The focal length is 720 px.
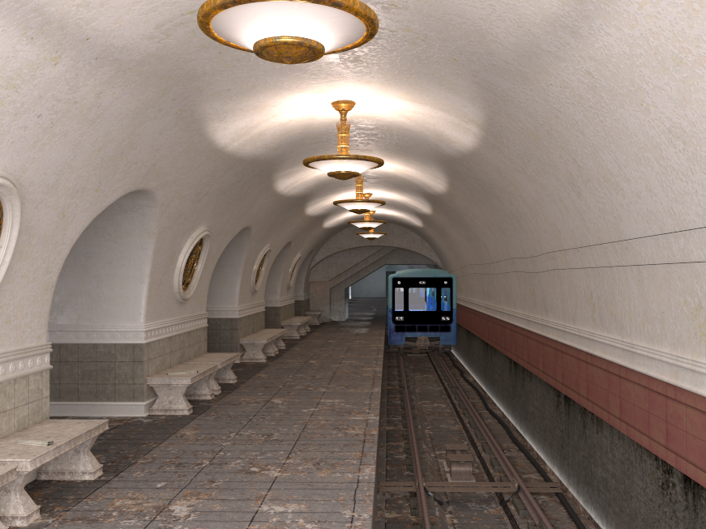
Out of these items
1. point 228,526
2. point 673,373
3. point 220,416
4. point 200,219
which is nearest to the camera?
point 228,526

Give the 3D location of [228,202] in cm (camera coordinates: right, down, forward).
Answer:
(-200, -101, 1164)

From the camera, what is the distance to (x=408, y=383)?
61.7ft

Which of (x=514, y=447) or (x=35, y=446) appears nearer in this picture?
(x=35, y=446)

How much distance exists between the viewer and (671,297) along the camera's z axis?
569 cm

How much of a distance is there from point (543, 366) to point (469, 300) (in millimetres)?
9593

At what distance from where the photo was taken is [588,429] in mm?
8634

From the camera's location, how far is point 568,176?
278 inches

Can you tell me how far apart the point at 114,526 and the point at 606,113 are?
4.76 metres

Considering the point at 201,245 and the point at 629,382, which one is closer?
the point at 629,382

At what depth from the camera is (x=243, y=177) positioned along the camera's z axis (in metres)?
11.2

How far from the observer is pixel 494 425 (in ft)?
45.2

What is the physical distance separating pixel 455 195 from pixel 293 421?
6102 mm

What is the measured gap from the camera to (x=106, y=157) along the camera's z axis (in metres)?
6.81

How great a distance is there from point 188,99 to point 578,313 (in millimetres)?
5117

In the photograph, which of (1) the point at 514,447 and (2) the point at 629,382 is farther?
(1) the point at 514,447

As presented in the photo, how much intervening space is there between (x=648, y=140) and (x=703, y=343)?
155cm

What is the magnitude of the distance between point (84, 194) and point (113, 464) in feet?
8.75

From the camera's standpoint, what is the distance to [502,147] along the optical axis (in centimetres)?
826

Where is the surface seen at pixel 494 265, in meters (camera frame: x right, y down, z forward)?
(2.90, 0.02, 14.69)

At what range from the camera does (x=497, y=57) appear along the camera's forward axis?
19.3ft

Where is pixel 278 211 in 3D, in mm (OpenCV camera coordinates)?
(-1608, -1137, 15564)

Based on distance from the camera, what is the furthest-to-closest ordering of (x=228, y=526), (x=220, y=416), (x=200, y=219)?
(x=200, y=219) → (x=220, y=416) → (x=228, y=526)
